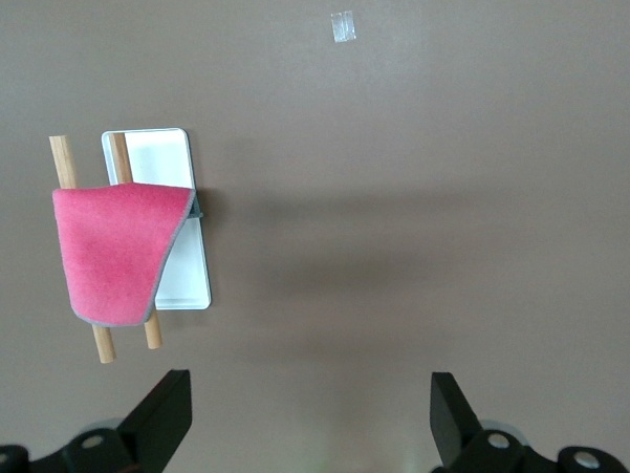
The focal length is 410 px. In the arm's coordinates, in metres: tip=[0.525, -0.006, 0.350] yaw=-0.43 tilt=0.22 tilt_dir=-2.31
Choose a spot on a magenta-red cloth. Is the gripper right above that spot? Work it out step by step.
Magenta-red cloth: at (117, 231)
Going straight down, the gripper lands at: (349, 189)
Error right in the picture ~ -0.232 m
Error up in the picture ~ -0.015 m
Picture right, in the arm's axes = (cos(yaw), sin(yaw)) = (cos(-0.43), sin(-0.43)) = (0.909, -0.417)
Picture up, in the arm's axes = (-sin(yaw), cos(yaw)) = (0.417, 0.909)
Move = error right * picture right + error up * picture up = -0.232 * (0.909, -0.417) + (-0.015) * (0.417, 0.909) = (-0.217, 0.083) m
New position = tip + move = (0.525, -0.006) + (-0.217, 0.083) = (0.308, 0.077) m
Length of the move = sqrt((-0.217)**2 + 0.083**2) = 0.232 m
Lined up (within 0.02 m)? 0.232 >= 0.02, so no
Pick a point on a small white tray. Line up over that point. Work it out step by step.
Small white tray: at (159, 153)
Going straight down, the gripper lands at: (349, 189)
Error right in the picture ~ -0.240 m
Error up in the picture ~ 0.047 m
Picture right, in the arm's axes = (cos(yaw), sin(yaw)) = (cos(-0.43), sin(-0.43)) = (0.909, -0.417)
Picture up, in the arm's axes = (-sin(yaw), cos(yaw)) = (0.417, 0.909)
Move = error right * picture right + error up * picture up = -0.240 * (0.909, -0.417) + 0.047 * (0.417, 0.909) = (-0.199, 0.143) m
New position = tip + move = (0.525, -0.006) + (-0.199, 0.143) = (0.326, 0.137) m
Length of the move = sqrt((-0.199)**2 + 0.143**2) = 0.245 m
Lined up before the move (within 0.02 m)? 0.245 >= 0.02, so no
